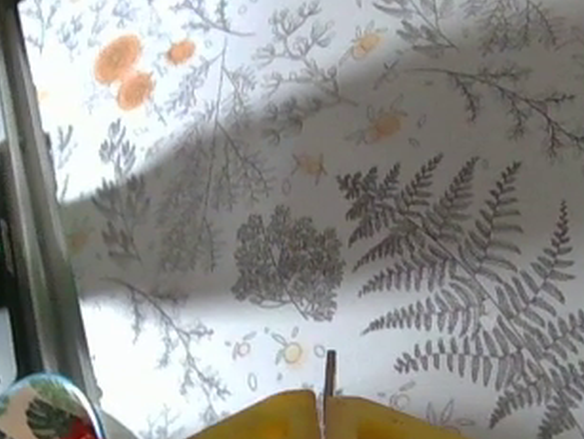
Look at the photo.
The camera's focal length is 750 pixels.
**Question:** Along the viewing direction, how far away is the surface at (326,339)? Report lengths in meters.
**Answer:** 0.337 m

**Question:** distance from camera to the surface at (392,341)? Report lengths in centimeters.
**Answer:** 32.1 cm

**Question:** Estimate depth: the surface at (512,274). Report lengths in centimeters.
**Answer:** 30.9 cm

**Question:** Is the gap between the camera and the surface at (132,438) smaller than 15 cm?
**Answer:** no

